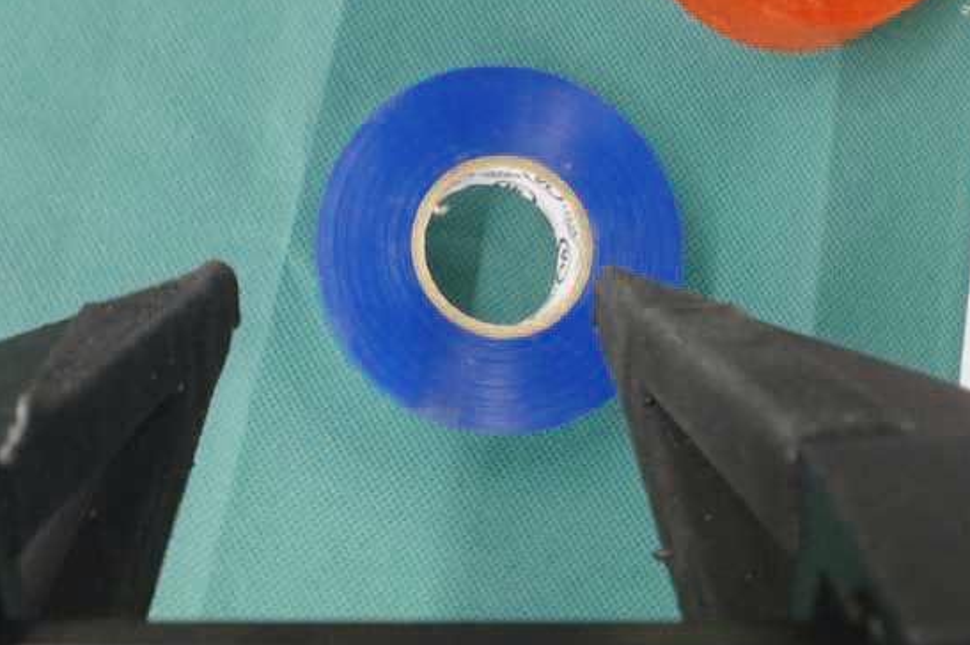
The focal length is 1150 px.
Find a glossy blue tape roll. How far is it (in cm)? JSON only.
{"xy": [527, 132], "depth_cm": 23.5}
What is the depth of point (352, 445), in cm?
23.9
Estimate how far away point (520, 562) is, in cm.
24.0
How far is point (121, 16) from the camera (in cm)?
24.5
